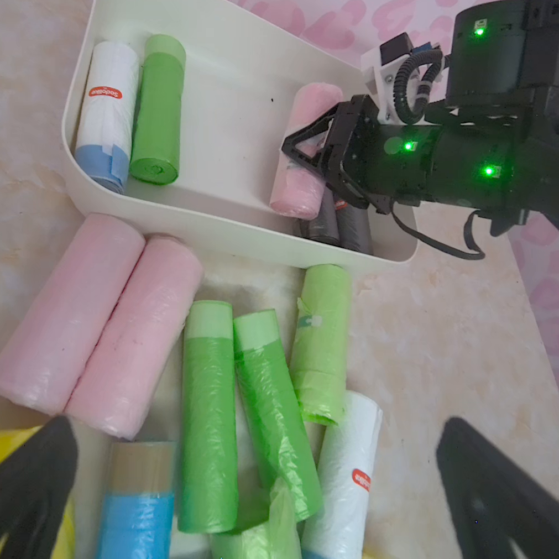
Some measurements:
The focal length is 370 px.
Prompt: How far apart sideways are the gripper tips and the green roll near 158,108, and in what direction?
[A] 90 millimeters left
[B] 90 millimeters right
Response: A

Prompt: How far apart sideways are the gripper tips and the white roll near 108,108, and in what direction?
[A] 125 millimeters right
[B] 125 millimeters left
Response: B

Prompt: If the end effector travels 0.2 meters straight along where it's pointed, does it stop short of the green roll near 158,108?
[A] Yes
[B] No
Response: A

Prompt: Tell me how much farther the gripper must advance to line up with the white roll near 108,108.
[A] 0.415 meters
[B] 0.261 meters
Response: B

